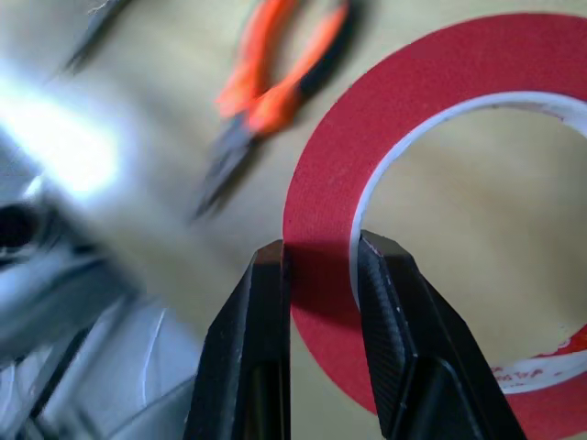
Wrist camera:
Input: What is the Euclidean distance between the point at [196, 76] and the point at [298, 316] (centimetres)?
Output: 20.0 centimetres
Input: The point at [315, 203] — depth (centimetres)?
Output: 9.4 centimetres
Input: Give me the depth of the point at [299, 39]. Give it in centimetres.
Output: 21.3 centimetres
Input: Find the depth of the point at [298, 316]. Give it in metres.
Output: 0.097 metres
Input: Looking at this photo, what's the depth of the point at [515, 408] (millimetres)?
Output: 88 millimetres
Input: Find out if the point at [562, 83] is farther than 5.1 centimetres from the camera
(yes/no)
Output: yes
